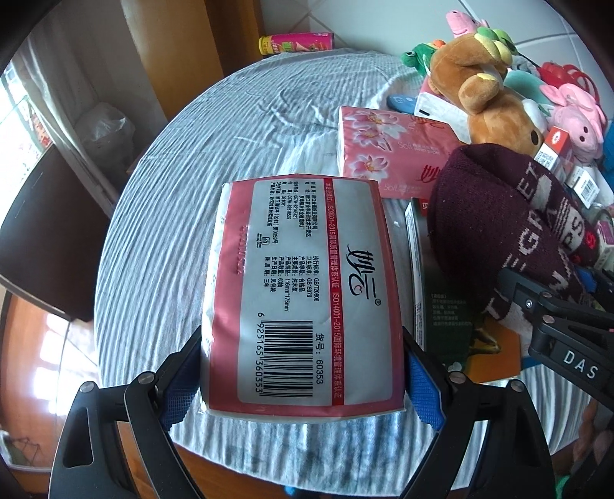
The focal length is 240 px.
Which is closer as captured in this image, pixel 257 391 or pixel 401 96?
pixel 257 391

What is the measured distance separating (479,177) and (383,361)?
12.3 cm

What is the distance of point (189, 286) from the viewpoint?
17.0cm

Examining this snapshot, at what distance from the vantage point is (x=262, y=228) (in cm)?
10.1

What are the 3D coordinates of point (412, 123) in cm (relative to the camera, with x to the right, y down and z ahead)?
(9.7, -12.2, 16.7)

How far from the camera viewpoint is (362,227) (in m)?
0.103

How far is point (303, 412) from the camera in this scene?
0.240 feet

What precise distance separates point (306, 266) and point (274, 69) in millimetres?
523

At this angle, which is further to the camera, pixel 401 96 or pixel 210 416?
pixel 401 96

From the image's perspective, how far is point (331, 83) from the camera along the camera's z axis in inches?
12.83

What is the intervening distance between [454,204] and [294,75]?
1.385 feet

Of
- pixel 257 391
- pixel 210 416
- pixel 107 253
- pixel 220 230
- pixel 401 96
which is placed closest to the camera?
pixel 257 391

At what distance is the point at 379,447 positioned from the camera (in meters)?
0.109

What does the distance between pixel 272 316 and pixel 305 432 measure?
92 millimetres

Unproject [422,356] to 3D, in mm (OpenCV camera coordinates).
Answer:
(48, 38, 81)

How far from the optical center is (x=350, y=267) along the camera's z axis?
95 mm

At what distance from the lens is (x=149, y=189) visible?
23.2cm

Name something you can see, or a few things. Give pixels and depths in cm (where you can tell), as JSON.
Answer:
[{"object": "pink can", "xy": [296, 42]}, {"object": "pink tissue pack", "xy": [303, 280], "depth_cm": 9.2}, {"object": "striped blue-white cloth", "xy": [230, 134], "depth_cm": 26.2}]
